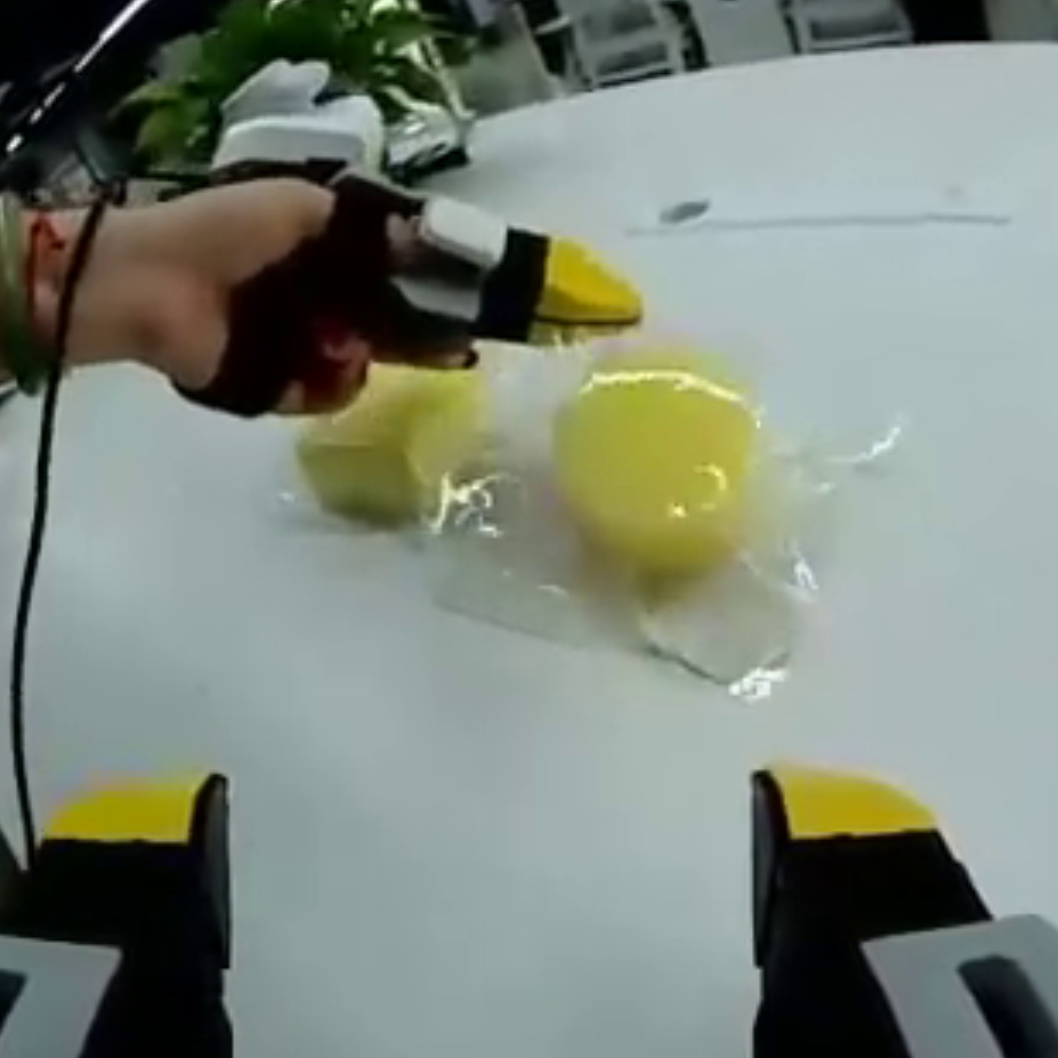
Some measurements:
So to get the pale yellow silicone block seen at column 655, row 443 to the potted plant, are we moving it closer to the camera or farther from the camera?
(a) closer
(b) farther
b

Determine if the pale yellow silicone block seen at column 655, row 443 sits right or left of the potted plant in the picture.
(a) right
(b) left
a

Can you tell me if the pale yellow silicone block seen at column 655, row 443 is too wide for a gripper that opens to 0.1 meters?
(a) No
(b) Yes
a

The direction from the pale yellow silicone block seen at column 655, row 443 to the potted plant in the image: down or up?
(a) down
(b) up
b

